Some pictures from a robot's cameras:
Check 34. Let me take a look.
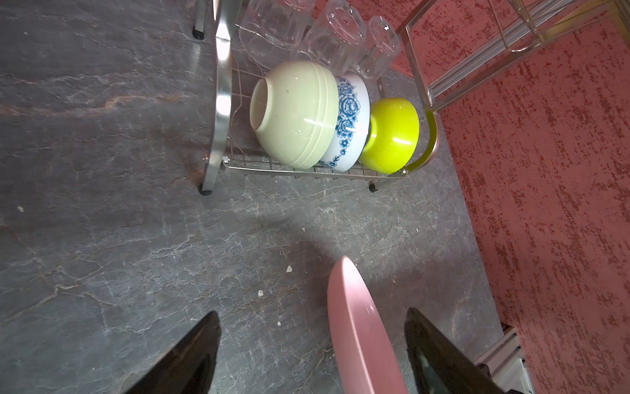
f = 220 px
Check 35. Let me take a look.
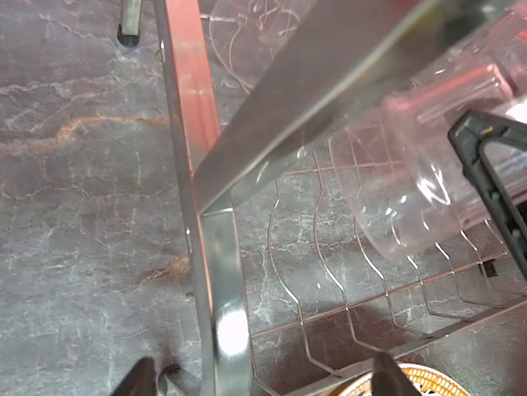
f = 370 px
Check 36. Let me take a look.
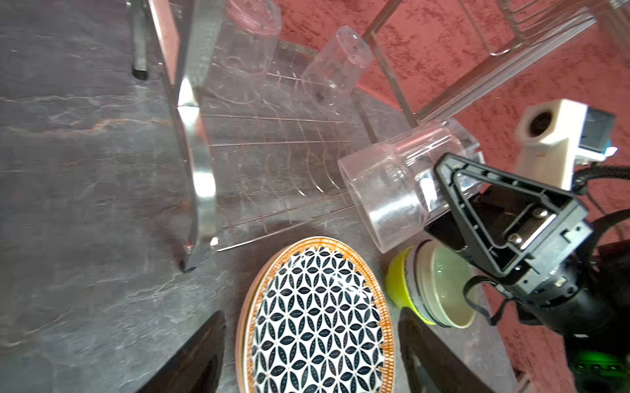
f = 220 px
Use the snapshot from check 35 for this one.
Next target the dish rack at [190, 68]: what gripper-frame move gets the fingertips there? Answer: Head 2 centimetres to the left, 6 centimetres up and 6 centimetres forward.
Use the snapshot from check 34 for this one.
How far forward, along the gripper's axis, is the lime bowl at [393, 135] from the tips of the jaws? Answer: That'd be 25 centimetres.
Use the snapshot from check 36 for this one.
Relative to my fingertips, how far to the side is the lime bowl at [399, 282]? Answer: Probably 14 centimetres to the right.
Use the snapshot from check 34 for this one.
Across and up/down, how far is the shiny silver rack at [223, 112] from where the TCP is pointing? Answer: 7 centimetres to the left and 6 centimetres up should do it.
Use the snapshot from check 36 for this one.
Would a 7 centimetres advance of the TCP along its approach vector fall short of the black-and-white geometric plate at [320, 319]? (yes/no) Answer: Yes.
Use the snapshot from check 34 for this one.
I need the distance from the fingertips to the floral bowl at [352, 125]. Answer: 20 centimetres in a straight line.
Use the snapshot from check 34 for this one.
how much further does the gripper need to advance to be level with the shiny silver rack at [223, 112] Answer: The shiny silver rack at [223, 112] is 12 centimetres ahead.
